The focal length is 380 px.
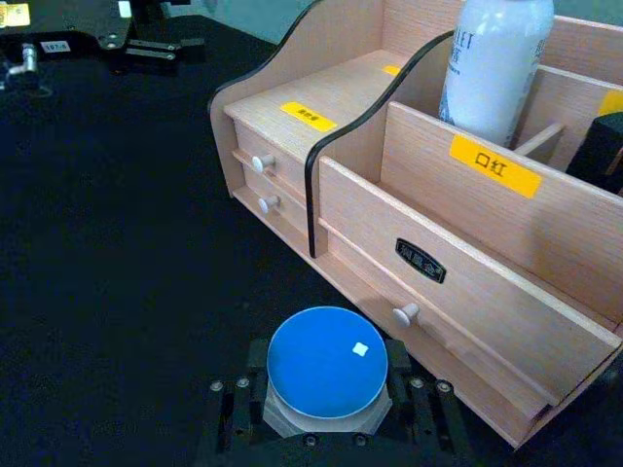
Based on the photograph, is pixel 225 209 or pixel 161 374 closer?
pixel 161 374

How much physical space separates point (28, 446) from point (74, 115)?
0.396 meters

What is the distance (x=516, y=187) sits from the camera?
0.192m

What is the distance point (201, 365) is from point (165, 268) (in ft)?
0.292

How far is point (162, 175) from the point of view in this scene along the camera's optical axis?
37.1 cm

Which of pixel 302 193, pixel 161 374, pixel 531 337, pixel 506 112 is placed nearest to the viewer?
pixel 531 337

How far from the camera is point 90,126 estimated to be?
44.5 centimetres

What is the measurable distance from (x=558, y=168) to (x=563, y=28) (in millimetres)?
91

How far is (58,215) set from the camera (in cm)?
33.5

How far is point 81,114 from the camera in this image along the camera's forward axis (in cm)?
46.8

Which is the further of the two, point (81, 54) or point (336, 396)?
point (81, 54)

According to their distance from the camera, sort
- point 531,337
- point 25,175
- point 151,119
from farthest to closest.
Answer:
point 151,119 → point 25,175 → point 531,337

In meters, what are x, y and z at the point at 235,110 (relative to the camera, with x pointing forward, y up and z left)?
(0.280, 0.090, 0.054)

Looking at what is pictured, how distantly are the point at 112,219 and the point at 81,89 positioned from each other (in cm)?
30.4

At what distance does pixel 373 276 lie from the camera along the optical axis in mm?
246

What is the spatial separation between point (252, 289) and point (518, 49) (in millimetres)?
208

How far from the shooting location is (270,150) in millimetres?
267

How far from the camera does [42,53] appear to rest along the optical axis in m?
0.292

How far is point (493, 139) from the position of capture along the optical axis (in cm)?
21.3

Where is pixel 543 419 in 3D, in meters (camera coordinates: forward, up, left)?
(0.167, -0.082, -0.103)

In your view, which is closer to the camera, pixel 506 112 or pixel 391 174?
pixel 506 112

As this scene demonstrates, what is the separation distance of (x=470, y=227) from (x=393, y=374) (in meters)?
0.114

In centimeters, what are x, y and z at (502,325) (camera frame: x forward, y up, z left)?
(16.7, -4.0, -8.5)
